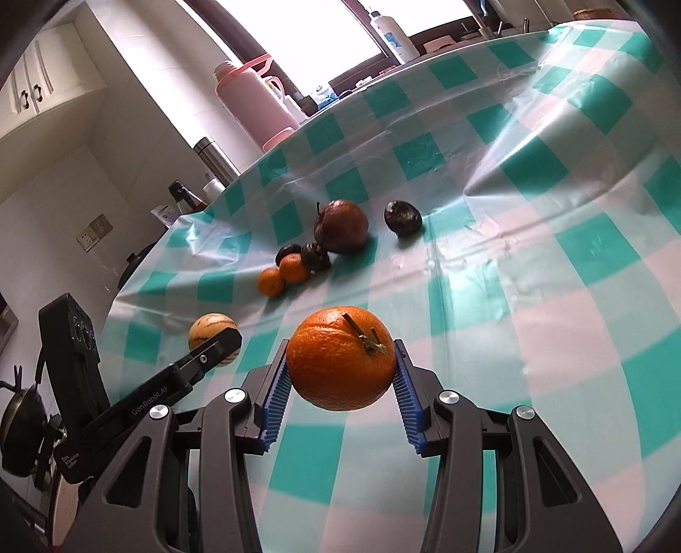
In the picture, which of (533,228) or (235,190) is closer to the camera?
(533,228)

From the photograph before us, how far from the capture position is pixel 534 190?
187 mm

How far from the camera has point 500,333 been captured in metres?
0.135

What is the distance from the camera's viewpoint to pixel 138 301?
323 mm

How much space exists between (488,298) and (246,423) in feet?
0.522

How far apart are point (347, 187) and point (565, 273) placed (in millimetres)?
294

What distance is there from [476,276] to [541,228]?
0.237ft

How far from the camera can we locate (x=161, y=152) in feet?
2.198

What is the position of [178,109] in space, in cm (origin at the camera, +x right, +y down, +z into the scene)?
(-58.3, -61.5, 64.2)

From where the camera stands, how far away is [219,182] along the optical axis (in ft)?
2.281

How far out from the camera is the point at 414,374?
0.290ft

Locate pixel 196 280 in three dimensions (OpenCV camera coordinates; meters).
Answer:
(-0.220, -0.003, 0.355)

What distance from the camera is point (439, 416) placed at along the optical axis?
0.069 meters

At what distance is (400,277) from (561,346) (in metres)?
0.149

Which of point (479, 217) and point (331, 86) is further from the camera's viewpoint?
point (331, 86)

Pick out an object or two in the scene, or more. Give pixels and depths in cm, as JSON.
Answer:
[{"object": "orange", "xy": [341, 357], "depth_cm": 8.9}]

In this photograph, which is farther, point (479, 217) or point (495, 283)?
point (479, 217)

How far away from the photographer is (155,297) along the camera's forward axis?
1.090 ft
